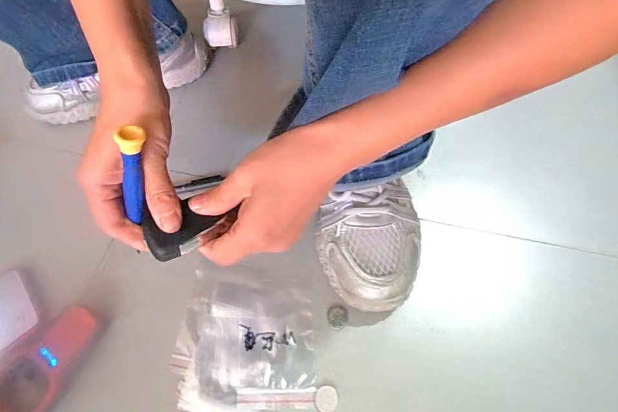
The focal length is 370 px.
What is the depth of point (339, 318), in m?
0.34
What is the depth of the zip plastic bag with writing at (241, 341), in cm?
34.6
